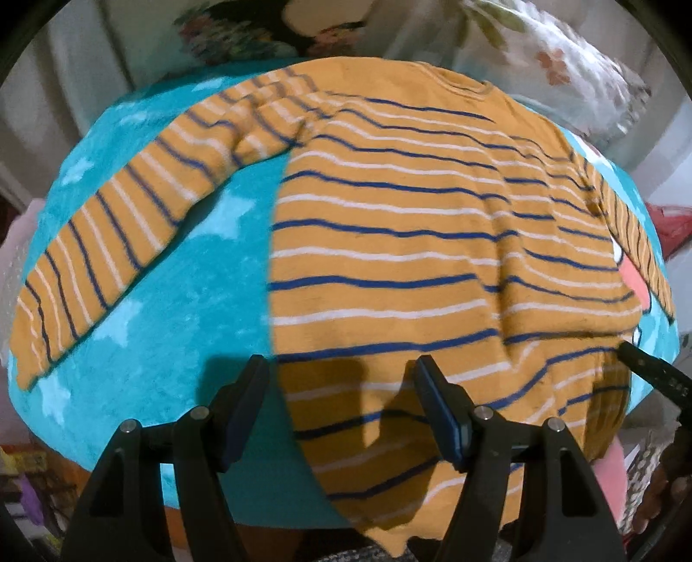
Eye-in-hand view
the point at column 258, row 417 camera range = 12.8 centimetres
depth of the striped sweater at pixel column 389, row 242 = 16.4 centimetres
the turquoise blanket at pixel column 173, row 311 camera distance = 14.3 centimetres
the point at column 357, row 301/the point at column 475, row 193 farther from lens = The point at column 475, row 193
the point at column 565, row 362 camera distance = 14.4 centimetres
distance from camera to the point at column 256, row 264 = 15.8 centimetres
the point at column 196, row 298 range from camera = 14.7 centimetres
